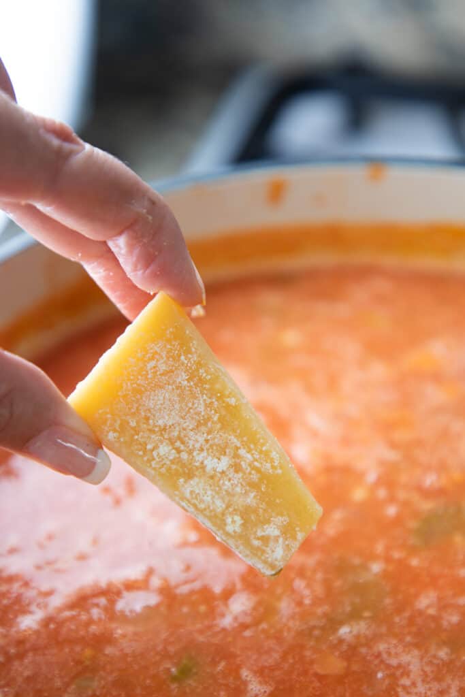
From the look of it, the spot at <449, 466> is 333 mm from the camera.
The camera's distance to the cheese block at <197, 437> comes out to 263 mm.
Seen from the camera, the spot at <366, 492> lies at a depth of 326 mm.
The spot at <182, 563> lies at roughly 307 mm from the camera.
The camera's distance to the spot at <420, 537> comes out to 313 mm.
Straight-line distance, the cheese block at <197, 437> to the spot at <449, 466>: 94 mm.
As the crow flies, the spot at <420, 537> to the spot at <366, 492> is 20 mm.
